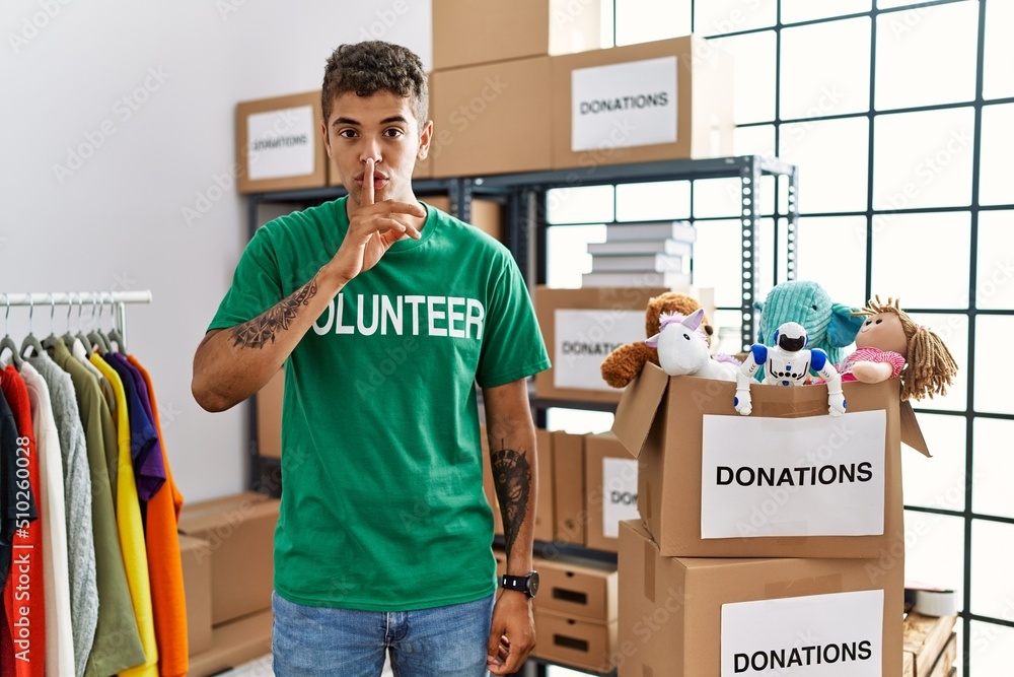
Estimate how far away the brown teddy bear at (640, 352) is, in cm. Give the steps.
Opposite edges: (600, 370), (707, 317)
True size ≈ 21.1 cm
Size in the image = √((707 - 600)² + (370 - 317)²) = 119 px
Focal length ≈ 860 px
Depth = focal length × true size / size in the image = 860 × 21.1 / 119 = 152.5 cm
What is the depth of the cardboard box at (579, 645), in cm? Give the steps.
Opposite edges: (536, 636), (615, 648)
True size ≈ 22.7 cm
Size in the image = √((615 - 536)² + (648 - 636)²) = 80 px
Depth = focal length × true size / size in the image = 860 × 22.7 / 80 = 244.0 cm
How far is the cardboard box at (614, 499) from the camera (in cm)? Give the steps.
Opposite edges: (611, 432), (612, 552)
True size ≈ 32.8 cm
Size in the image = √((612 - 611)² + (552 - 432)²) = 120 px
Depth = focal length × true size / size in the image = 860 × 32.8 / 120 = 235.1 cm
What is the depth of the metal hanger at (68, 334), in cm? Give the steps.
Opposite edges: (75, 293), (69, 349)
True size ≈ 12.0 cm
Size in the image = √((75 - 69)² + (349 - 293)²) = 56 px
Depth = focal length × true size / size in the image = 860 × 12.0 / 56 = 184.3 cm
